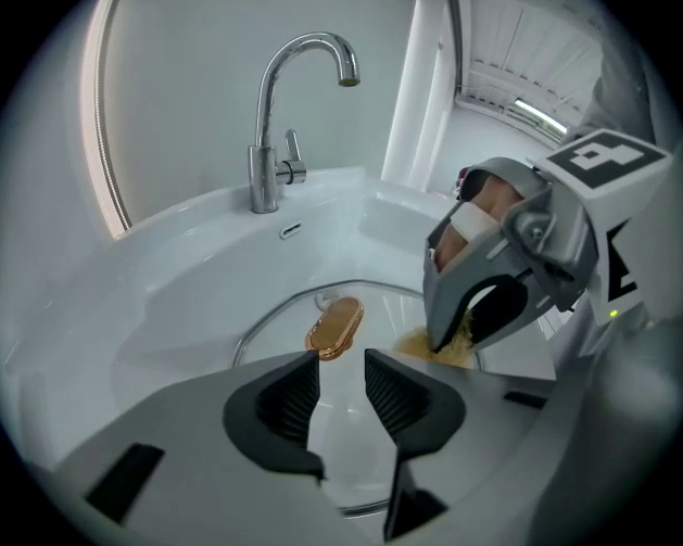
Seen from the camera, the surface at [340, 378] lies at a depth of 199 mm.
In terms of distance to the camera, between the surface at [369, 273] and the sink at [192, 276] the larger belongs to the surface at [369, 273].
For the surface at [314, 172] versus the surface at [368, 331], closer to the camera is the surface at [368, 331].
